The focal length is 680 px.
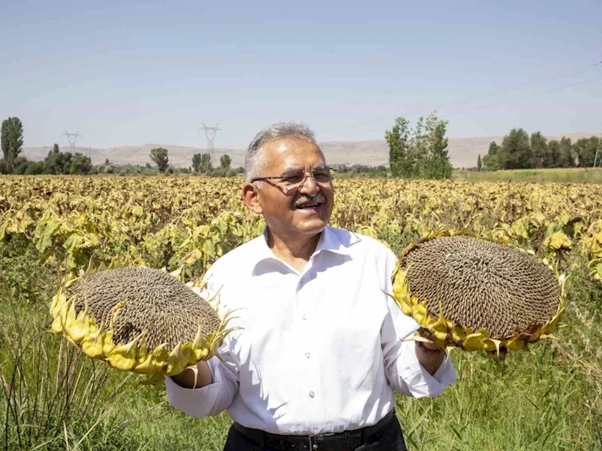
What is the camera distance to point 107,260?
751cm

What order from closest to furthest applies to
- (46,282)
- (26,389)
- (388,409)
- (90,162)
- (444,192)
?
(388,409) < (26,389) < (46,282) < (444,192) < (90,162)

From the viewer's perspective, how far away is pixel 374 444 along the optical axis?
2.45m

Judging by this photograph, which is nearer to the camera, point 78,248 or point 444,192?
point 78,248

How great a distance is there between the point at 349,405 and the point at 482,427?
7.39ft

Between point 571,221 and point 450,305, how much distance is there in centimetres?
741

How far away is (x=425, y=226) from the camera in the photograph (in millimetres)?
9334

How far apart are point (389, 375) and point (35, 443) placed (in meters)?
2.23

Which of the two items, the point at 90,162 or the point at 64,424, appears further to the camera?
the point at 90,162

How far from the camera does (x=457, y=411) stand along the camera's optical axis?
4489mm

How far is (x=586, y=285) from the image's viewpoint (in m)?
7.02

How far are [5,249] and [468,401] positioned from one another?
6.61 metres

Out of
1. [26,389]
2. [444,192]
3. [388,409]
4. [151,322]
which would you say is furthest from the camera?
[444,192]

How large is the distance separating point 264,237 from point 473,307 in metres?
1.05

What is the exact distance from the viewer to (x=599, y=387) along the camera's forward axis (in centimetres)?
330

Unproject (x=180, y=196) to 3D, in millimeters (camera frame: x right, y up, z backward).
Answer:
(-3061, 733, -17377)

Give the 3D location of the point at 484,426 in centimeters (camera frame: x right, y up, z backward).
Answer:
(117, -128, -433)

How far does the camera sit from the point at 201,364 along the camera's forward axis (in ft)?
7.40

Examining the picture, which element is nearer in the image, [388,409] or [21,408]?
[388,409]

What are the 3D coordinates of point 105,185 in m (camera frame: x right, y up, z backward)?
(-8.19, 1.67, -28.62)

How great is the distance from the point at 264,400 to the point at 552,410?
2653 mm

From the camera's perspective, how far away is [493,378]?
506 cm

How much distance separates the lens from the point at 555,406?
446 centimetres
